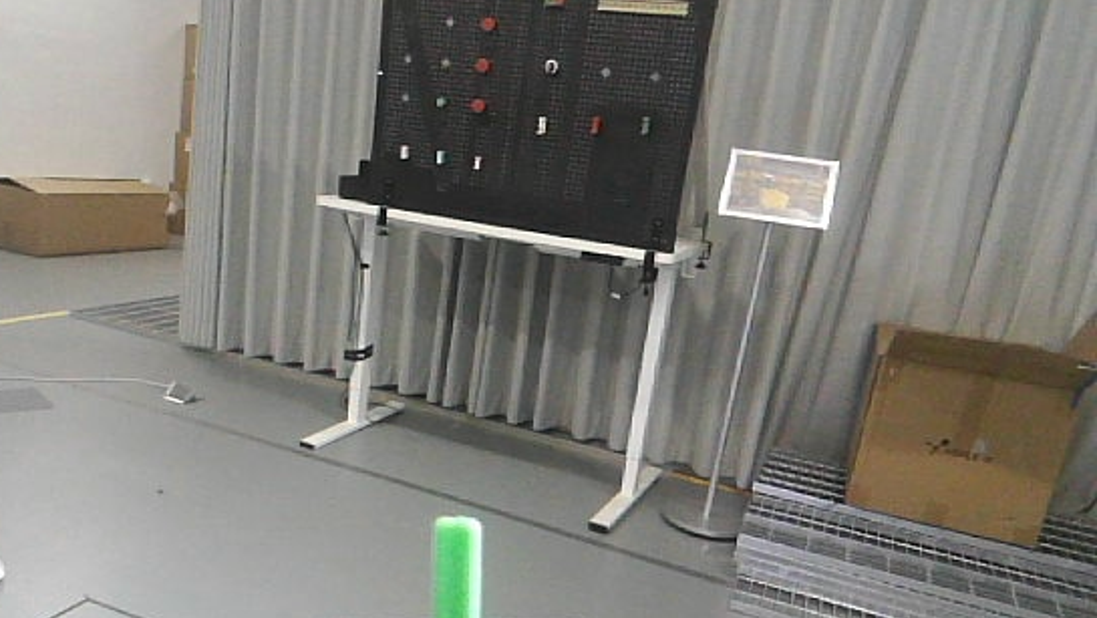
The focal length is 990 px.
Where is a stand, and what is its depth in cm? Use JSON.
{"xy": [775, 190], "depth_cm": 275.2}
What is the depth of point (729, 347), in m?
3.397
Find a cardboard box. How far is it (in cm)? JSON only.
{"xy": [967, 435], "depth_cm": 264.9}
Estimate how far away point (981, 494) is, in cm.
267.0
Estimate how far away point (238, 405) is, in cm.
368.8
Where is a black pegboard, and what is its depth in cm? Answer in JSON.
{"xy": [544, 85], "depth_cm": 279.9}
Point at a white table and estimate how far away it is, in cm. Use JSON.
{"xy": [504, 232], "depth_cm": 291.3}
